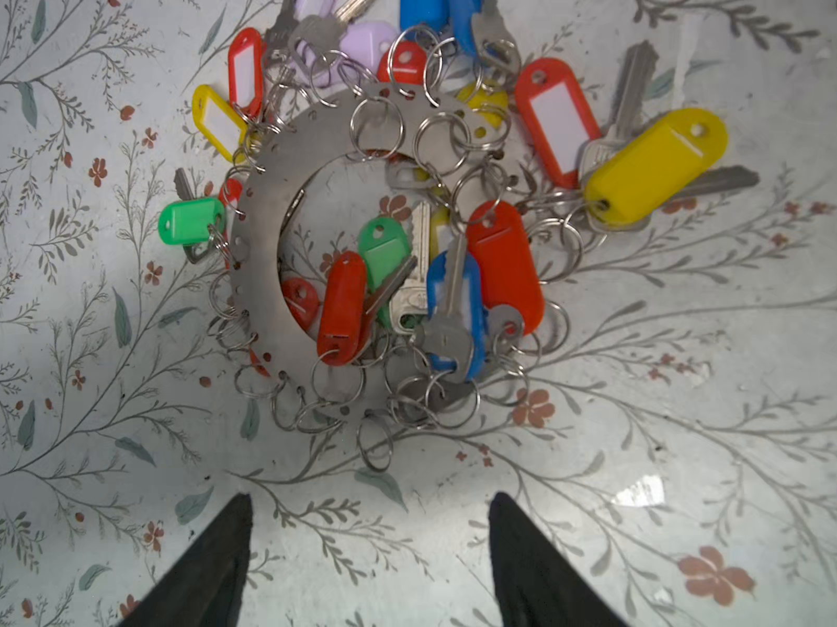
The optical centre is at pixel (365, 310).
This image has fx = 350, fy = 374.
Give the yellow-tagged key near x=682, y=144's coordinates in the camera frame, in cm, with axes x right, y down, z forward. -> (10.8, -5.4, 12.1)
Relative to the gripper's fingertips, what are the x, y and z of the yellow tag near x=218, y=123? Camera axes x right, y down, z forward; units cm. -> (-7.9, -14.6, 9.4)
